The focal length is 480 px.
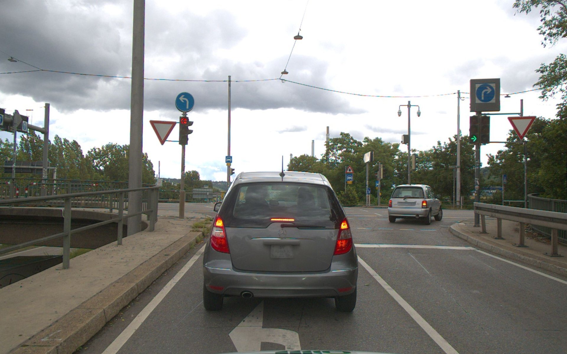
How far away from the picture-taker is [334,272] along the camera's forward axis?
5.05 meters

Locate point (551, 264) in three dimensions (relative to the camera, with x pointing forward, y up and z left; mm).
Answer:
(8455, -1533, -4671)

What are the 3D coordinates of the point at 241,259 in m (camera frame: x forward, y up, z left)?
(5.01, -0.86, 0.49)

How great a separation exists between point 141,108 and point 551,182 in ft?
40.9

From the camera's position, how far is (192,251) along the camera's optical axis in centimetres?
953

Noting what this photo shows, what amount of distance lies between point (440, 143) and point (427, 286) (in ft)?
156

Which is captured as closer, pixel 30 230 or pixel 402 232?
pixel 402 232

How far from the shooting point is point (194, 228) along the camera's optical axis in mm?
12513

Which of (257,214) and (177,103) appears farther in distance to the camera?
(177,103)

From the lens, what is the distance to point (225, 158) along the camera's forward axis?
42999mm

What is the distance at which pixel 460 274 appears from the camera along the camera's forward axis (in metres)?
7.82

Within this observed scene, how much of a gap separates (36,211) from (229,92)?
3156 centimetres

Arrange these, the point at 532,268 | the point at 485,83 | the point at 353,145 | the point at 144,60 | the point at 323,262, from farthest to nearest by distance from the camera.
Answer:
the point at 353,145, the point at 485,83, the point at 144,60, the point at 532,268, the point at 323,262

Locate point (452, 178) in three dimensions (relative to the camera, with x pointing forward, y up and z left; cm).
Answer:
(4857, -41, -1677)

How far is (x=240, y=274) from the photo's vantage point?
16.2 ft

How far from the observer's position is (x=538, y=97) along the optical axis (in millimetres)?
20270

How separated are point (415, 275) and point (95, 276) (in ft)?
15.8

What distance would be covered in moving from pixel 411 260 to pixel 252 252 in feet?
16.3

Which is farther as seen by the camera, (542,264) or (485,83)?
(485,83)

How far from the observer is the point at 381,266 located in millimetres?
8448

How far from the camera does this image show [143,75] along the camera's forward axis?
11651 mm

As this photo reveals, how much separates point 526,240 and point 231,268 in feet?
27.6

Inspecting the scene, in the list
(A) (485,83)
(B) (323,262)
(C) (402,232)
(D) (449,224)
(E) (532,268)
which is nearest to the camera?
(B) (323,262)
